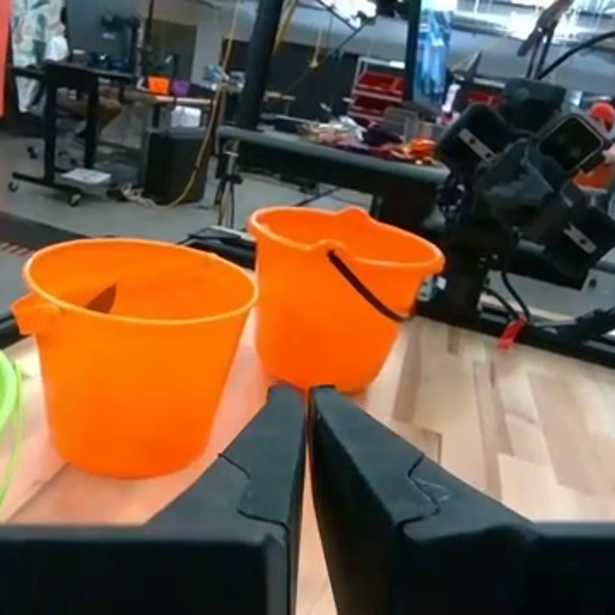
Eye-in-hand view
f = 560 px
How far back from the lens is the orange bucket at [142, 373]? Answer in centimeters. 30.2
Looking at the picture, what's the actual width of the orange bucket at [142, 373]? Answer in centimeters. 12.5
